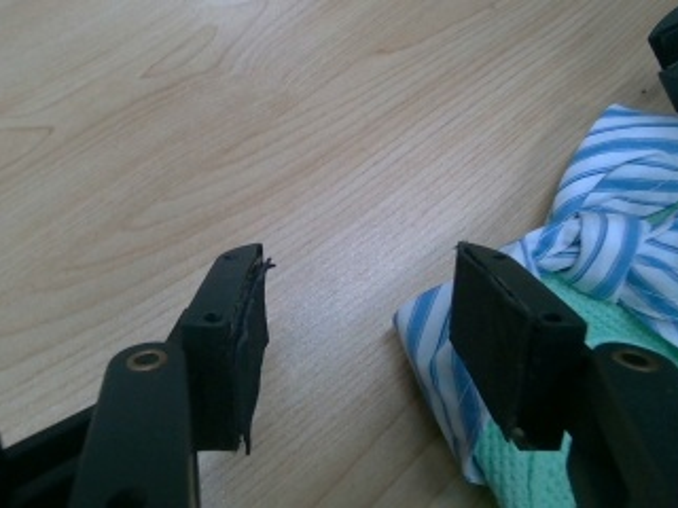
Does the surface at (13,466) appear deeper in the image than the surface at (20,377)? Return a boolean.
False

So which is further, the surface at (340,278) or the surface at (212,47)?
The surface at (212,47).

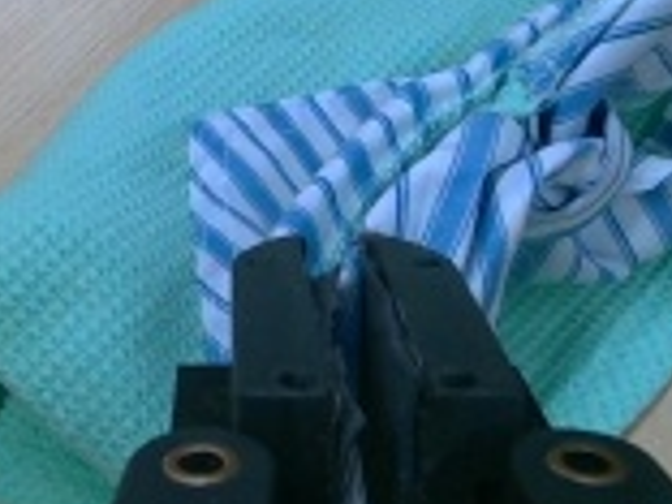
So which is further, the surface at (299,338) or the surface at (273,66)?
The surface at (273,66).

